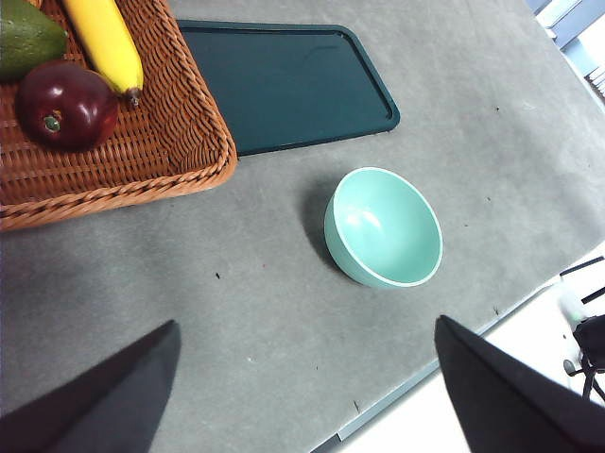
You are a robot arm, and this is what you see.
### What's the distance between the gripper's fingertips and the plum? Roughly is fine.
26 cm

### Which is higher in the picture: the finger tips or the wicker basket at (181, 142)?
the wicker basket at (181, 142)

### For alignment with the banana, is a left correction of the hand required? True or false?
true

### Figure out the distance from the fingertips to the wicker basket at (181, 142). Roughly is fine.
28 cm

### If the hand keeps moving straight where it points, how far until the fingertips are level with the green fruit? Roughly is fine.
23 cm

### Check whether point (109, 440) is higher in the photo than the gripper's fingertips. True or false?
false

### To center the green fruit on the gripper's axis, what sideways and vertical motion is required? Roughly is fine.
20 cm left / 9 cm up

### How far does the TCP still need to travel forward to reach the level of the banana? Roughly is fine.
27 cm

